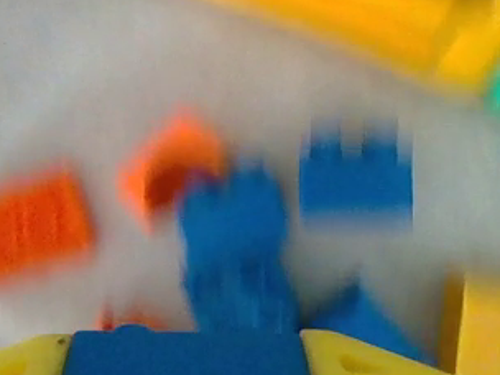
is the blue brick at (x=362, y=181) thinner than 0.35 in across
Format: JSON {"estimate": false}
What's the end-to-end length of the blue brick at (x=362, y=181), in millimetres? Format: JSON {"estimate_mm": 31}
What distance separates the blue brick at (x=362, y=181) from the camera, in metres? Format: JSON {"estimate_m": 0.184}
